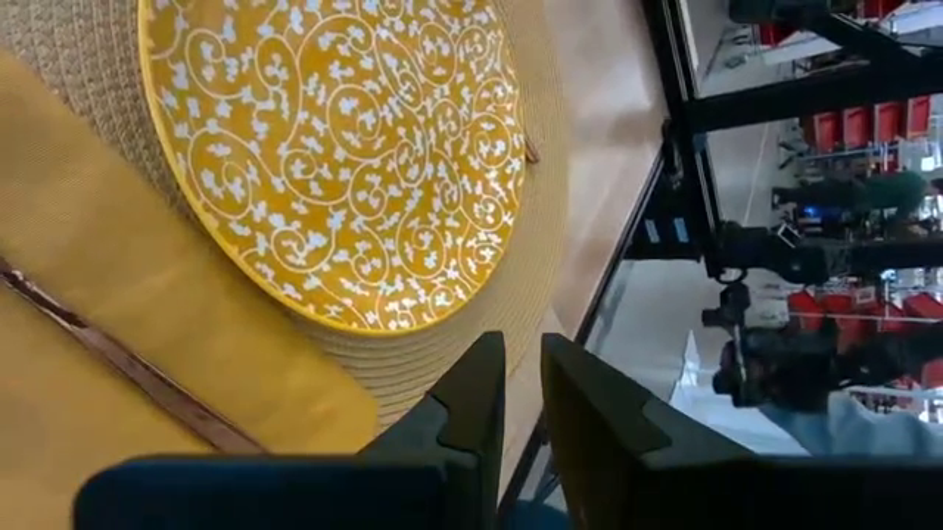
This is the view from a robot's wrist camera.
### Keeping the plate at (335, 109) where it is, which way must the yellow napkin at (96, 240) be moved to reach it, right or left?
Right.

### The yellow napkin at (96, 240) is the goal: which vertical direction on screen gets the plate at (335, 109) there?
Down.

### Does 3 inches of forward motion undershoot the yellow napkin at (96, 240), in terms of where the gripper's fingertips end up?
Nope.

